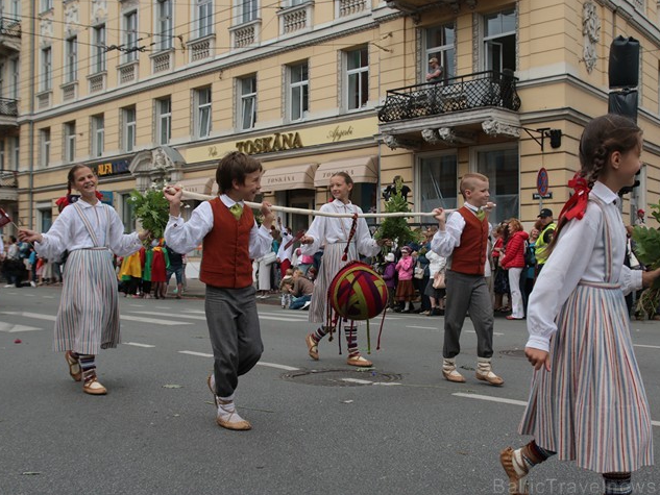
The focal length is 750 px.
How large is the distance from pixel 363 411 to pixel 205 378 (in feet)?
6.75

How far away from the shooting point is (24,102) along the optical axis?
40.3m

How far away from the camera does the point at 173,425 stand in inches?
209

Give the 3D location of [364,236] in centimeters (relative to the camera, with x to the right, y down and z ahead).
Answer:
(37, -12, 808)

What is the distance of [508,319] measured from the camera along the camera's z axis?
14519 millimetres

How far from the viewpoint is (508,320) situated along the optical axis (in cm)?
1434

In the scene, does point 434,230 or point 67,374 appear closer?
point 67,374

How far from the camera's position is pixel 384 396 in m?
6.30

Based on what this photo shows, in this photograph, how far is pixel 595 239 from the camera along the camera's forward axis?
3.32 m

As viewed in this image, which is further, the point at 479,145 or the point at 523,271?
the point at 479,145

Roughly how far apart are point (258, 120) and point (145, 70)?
774cm

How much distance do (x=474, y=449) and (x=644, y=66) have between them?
22731mm

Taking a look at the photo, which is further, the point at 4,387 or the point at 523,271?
the point at 523,271

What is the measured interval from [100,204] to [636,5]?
2161 cm

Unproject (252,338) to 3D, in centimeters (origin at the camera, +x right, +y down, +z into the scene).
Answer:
(-55, 65, 536)

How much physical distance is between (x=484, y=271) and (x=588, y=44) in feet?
52.1

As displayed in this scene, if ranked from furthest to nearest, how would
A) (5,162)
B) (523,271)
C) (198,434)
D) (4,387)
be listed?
(5,162), (523,271), (4,387), (198,434)

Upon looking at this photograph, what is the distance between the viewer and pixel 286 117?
2652cm

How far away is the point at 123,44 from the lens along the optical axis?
108ft

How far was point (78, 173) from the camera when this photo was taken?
6.77 meters

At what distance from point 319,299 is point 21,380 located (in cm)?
312

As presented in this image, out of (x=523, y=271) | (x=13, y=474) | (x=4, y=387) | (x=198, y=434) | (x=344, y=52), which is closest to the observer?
(x=13, y=474)

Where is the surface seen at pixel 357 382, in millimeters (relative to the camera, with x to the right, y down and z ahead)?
(254, 1266, 6975)
